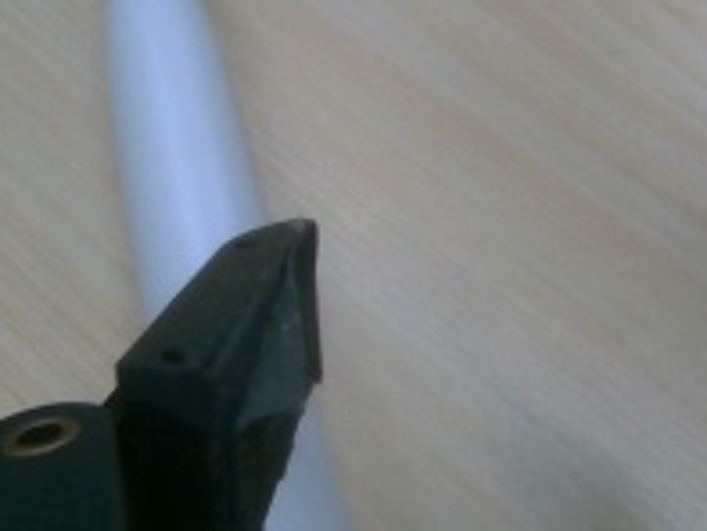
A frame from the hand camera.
- The spot at pixel column 644, row 231: more than 10 cm from the lens or not?
- yes
- Let me check the distance from the spot at pixel column 676, row 396 to the spot at pixel column 152, row 130. Give it in cm.
- The distance separating the spot at pixel column 676, row 396 and the spot at pixel column 152, row 130 is roughly 11.9 cm.
- Between the spot at pixel column 26, row 34 and the spot at pixel column 676, row 396, which is nearer the lens?
- When the spot at pixel column 676, row 396 and the spot at pixel column 26, row 34 are compared by distance to the camera, the closer is the spot at pixel column 676, row 396.
- Which is farther out, the spot at pixel column 593, row 382 or the spot at pixel column 184, row 317?
- In this photo, of the spot at pixel column 593, row 382 and the spot at pixel column 184, row 317, the more distant one is the spot at pixel column 593, row 382.
- How far would I have to move to get from the spot at pixel column 593, row 382 to the spot at pixel column 26, row 34 in a straight line? Give it in cm.
- The vector from the spot at pixel column 593, row 382 to the spot at pixel column 26, row 34 has a length of 15.4 cm.
- depth of the spot at pixel column 676, row 313
Give it in cm.
- The camera is separated from the spot at pixel column 676, row 313 by 15.6 cm.
- I'd like the distance from the camera to the spot at pixel column 152, row 130. Give it in cm.
- The spot at pixel column 152, row 130 sits 16.7 cm from the camera.
